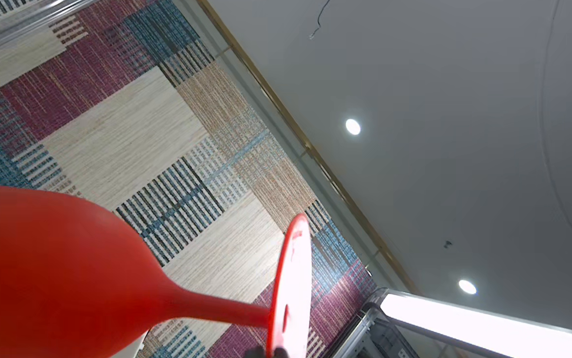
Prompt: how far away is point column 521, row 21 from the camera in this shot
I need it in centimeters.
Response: Approximately 133 cm.

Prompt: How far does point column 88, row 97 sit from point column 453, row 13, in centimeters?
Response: Around 148 cm.

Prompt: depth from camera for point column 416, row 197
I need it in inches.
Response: I'd estimate 92 in.

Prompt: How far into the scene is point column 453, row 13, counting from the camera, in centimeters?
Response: Roughly 148 cm from the viewpoint.

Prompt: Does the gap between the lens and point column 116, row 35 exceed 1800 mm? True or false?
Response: false

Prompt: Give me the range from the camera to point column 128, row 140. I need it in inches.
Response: 29 in, roughly.

